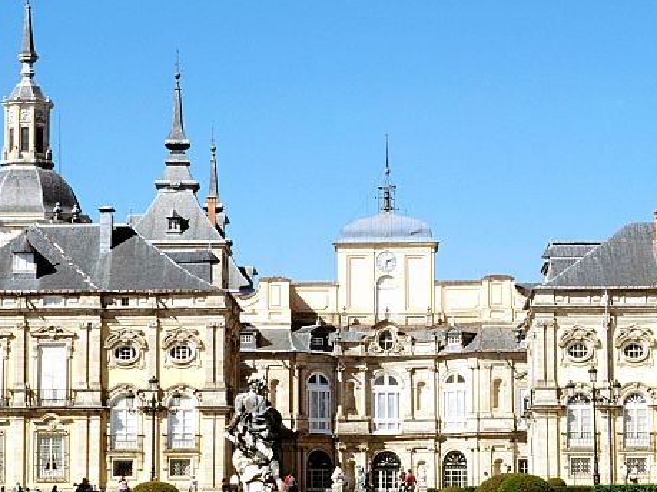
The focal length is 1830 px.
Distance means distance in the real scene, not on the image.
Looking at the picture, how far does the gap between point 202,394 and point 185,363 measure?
60.8 inches

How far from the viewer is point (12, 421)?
7879 centimetres

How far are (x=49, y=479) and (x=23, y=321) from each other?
6917 mm

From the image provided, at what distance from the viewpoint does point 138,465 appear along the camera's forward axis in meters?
78.7

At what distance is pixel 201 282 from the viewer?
79.5 meters

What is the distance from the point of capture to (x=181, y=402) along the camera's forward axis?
79510 millimetres

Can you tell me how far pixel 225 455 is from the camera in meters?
79.0

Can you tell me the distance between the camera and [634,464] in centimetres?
7923

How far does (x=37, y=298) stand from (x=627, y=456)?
86.9 ft

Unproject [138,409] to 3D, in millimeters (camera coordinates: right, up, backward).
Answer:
(-8187, -7061, -79348)

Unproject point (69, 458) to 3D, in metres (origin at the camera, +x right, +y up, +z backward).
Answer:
(-11.02, -9.06, -78.60)

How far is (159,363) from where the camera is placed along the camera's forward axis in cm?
7956

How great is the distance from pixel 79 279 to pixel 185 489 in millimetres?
10287

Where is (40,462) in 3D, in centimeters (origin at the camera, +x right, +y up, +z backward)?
(-1227, -926, -7885)

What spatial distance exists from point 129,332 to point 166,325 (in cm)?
163

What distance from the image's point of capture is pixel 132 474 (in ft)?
257

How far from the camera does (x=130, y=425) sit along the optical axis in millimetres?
79235

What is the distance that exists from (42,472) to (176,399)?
21.1ft
